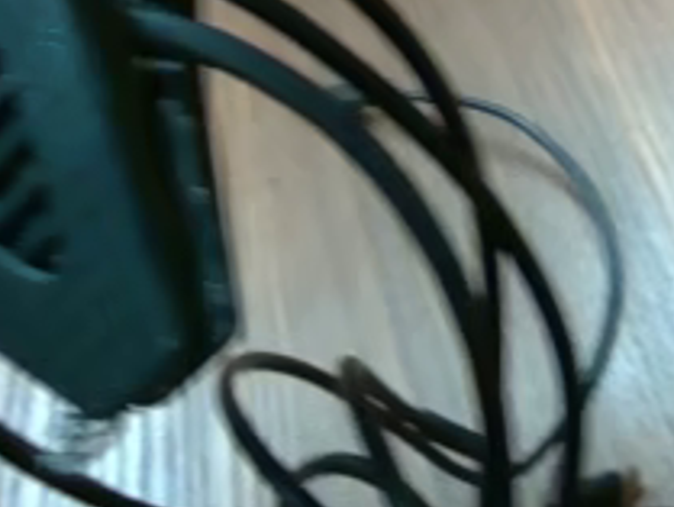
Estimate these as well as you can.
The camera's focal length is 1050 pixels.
Question: Out of point x=85, y=179 and point x=346, y=418, which is closer in?
Answer: point x=85, y=179

Question: Tell me the distance from the viewpoint to point x=182, y=418.
Answer: 34 centimetres

Question: Calculate the distance from point x=69, y=30 to point x=182, y=418.
Answer: 25 centimetres

